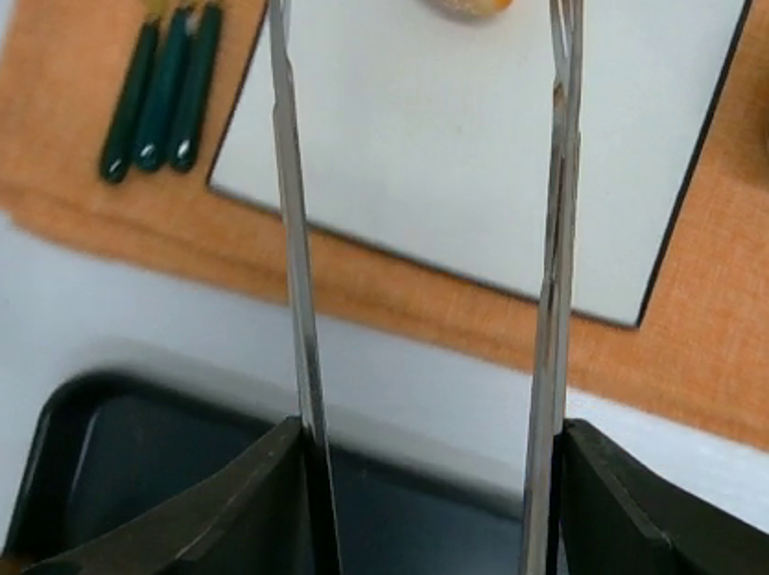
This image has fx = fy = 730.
Query: how far left or right do the fingers have to go to be in line with the tray at pixel <430, 551>
Give it in cm.
Result: Left by 0.5 cm.
Query: Along the line the hand is pointing, how far ahead of the fingertips does the tray at pixel <430, 551> lie? Give it in cm.
Result: 7.5 cm.
